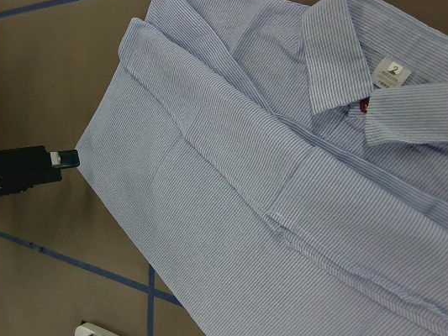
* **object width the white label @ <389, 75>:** 2.5 centimetres
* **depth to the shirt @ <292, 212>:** 37.3 centimetres
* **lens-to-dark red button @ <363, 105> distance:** 34.4 centimetres
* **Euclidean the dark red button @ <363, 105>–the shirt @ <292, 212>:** 11.8 centimetres
